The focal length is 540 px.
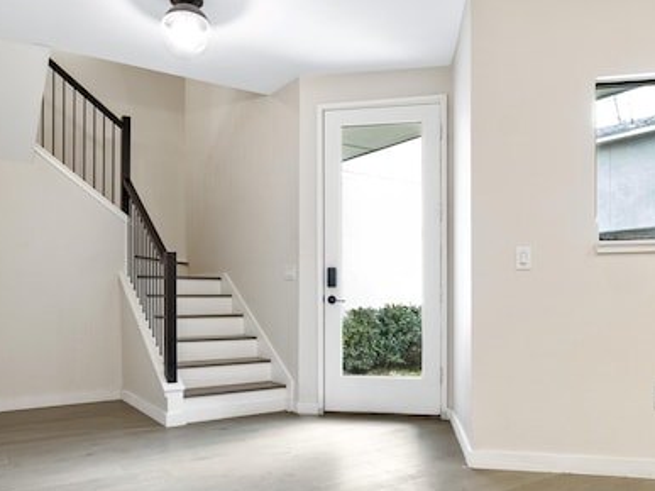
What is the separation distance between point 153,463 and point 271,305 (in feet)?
6.47

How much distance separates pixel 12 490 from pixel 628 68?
3.86m

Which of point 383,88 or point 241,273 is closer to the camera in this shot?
point 383,88

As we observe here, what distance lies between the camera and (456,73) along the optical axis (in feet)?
13.1

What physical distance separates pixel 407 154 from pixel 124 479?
304 cm

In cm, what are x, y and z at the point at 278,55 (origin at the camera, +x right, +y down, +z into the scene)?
(-37, -138, 407)

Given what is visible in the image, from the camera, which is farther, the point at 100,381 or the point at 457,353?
the point at 100,381

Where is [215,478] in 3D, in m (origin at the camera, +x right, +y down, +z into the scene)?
(-0.59, 1.23, 2.72)

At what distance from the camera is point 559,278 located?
305 cm

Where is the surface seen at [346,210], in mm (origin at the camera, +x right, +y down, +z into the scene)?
(137, -265, 4367)

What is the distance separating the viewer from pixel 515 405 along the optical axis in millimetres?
3028

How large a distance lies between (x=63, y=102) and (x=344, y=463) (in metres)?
4.51

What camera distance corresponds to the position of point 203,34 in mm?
3226

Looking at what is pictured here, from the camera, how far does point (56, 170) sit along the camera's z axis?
4679 mm

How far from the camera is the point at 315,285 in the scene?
434 centimetres

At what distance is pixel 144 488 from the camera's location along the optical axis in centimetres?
255

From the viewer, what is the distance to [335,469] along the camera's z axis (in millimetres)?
2896

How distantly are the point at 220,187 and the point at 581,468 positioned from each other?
4.08m

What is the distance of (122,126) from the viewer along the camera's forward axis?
5260 mm

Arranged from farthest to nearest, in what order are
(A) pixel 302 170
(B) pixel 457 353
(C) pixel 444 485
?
(A) pixel 302 170 > (B) pixel 457 353 > (C) pixel 444 485

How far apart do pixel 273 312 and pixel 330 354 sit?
0.70 m

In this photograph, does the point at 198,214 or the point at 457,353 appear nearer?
the point at 457,353

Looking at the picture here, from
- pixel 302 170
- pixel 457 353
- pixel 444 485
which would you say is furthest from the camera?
pixel 302 170
